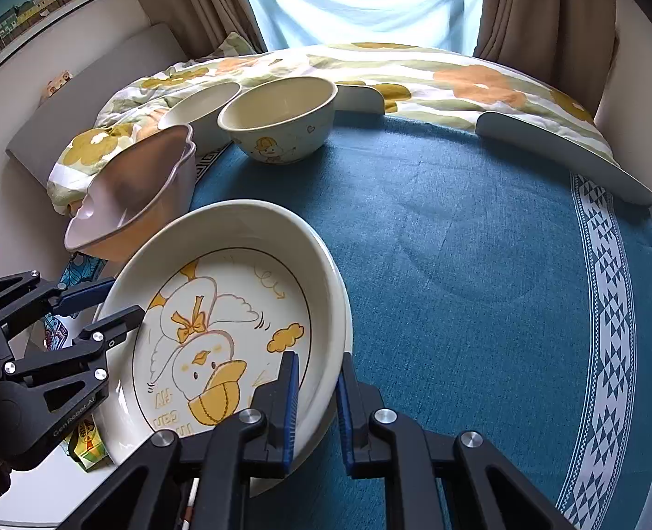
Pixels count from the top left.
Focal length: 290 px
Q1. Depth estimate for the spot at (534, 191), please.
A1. Approx. 208 millimeters

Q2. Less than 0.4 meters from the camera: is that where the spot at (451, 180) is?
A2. Yes

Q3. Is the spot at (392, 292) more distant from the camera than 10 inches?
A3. No

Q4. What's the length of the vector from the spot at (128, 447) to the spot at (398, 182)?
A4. Approx. 268 millimeters

